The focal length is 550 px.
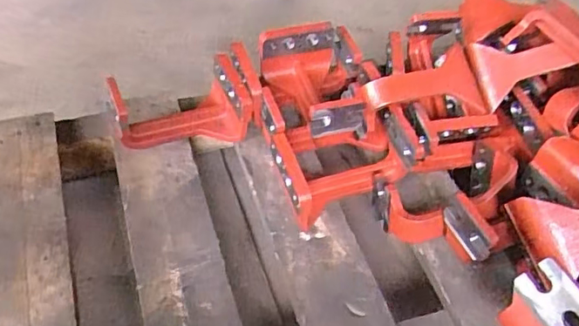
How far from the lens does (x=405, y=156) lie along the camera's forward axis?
680 mm

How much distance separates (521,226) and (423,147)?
5.63 inches

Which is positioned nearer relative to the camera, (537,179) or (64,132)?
(537,179)

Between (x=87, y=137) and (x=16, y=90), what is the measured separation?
10.07 inches

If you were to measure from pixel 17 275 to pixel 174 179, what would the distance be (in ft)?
0.687

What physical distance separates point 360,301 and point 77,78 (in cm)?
68.2

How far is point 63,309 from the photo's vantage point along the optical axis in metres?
0.586

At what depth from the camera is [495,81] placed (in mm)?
733

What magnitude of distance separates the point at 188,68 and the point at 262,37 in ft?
1.086

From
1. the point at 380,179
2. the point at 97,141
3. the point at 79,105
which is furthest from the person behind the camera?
the point at 79,105

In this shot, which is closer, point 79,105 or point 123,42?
point 79,105

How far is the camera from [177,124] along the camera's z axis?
737 mm

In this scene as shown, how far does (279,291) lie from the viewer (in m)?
0.639

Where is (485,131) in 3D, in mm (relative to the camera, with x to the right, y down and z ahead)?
(261, -42, 732)

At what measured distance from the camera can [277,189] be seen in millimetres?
711

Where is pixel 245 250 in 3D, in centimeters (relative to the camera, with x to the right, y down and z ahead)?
(-6.0, 11.9, 74.6)

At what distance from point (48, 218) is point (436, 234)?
467 millimetres

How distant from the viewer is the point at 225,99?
75.0 centimetres

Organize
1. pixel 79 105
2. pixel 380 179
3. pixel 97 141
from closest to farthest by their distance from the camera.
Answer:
1. pixel 380 179
2. pixel 97 141
3. pixel 79 105

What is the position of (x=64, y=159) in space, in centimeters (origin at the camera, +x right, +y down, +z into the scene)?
(-32.7, -0.4, 80.1)

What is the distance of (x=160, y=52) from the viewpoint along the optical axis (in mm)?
1089

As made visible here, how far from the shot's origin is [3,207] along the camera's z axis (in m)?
0.672
